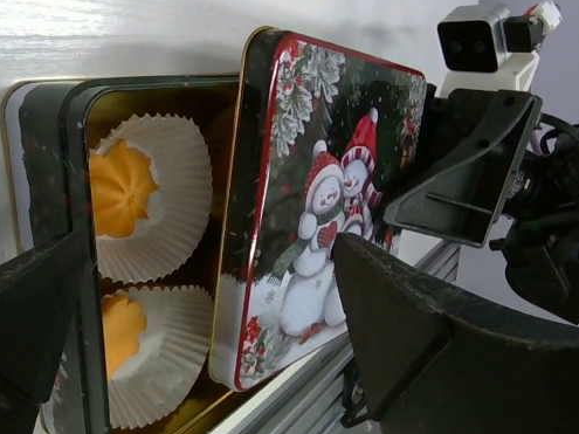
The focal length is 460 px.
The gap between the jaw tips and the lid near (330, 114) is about 0.10 m.
